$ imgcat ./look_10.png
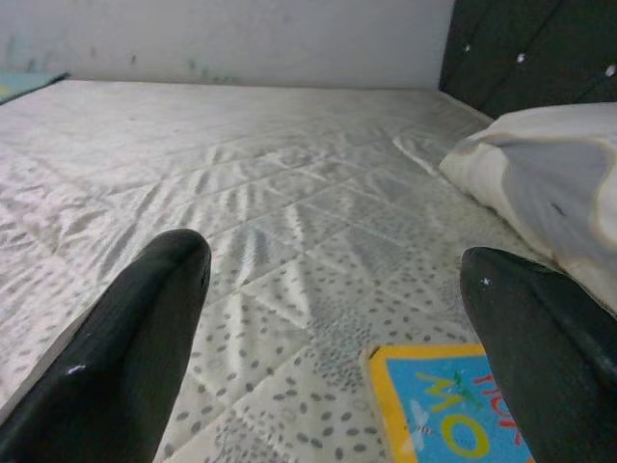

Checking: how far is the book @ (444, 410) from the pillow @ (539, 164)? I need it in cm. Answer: 33.9 centimeters
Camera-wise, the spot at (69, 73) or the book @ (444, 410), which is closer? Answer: the book @ (444, 410)
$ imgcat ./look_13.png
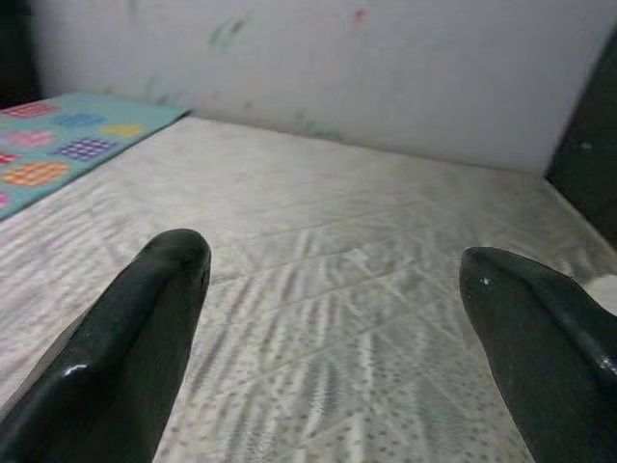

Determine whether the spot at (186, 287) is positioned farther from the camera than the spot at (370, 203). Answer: no
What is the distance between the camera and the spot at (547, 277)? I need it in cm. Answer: 7.8 centimeters
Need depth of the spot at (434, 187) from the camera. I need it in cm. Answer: 109.5 centimeters
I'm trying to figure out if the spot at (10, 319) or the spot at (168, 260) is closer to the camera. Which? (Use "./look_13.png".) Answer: the spot at (168, 260)
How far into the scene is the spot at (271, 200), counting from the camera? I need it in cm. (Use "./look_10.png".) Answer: 57.8 centimeters
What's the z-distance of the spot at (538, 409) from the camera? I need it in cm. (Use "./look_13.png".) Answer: 7.2 centimeters
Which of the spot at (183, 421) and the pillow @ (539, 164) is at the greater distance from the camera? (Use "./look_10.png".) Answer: the pillow @ (539, 164)
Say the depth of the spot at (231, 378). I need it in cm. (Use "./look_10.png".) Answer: 30.6 centimeters
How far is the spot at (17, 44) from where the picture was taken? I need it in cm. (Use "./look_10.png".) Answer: 121.1 centimeters
